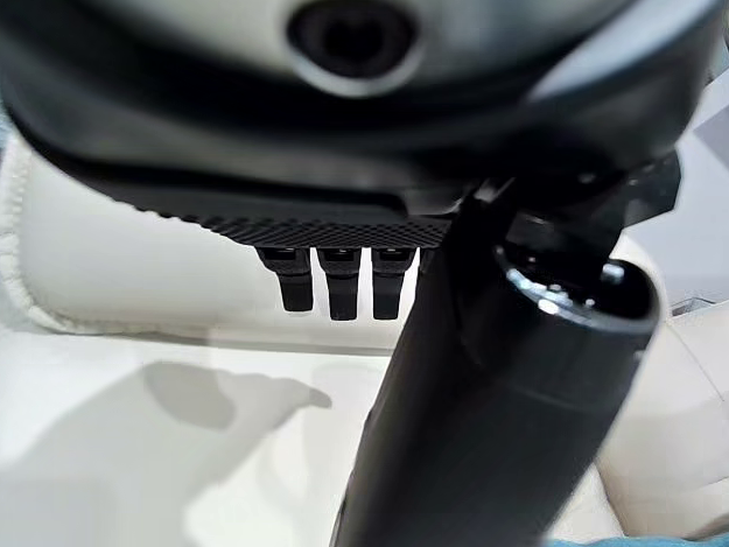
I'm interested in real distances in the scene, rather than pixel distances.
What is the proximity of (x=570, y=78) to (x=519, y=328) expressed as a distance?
1.41 inches

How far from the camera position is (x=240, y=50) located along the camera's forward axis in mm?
46

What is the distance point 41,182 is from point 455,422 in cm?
25.1

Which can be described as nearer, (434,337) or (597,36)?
(597,36)

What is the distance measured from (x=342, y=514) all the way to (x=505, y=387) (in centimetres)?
7.9

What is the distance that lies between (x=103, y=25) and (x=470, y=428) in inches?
3.16

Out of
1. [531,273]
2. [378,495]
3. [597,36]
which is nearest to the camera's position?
[597,36]

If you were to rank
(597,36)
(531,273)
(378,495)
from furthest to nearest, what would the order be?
(378,495) → (531,273) → (597,36)

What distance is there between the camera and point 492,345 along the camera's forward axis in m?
0.06

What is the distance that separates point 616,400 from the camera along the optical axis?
59 mm

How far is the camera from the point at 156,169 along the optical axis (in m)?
0.06

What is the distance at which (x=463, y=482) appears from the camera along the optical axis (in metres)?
0.07

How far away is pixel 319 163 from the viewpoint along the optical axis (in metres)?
0.06

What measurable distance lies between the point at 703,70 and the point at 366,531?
0.12 metres

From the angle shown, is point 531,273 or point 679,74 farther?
point 531,273

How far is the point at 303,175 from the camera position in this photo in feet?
0.19

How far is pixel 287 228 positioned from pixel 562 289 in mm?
60

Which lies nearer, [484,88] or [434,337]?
[484,88]

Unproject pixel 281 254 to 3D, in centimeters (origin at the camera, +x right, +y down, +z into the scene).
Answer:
(-2.9, -0.7, 12.9)

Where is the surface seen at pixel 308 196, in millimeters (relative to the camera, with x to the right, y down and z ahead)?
(-10, -14, 64)

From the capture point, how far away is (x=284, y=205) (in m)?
0.07

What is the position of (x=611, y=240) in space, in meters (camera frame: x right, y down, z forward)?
(0.047, -0.006, 0.065)

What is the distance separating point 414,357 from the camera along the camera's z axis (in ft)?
0.25
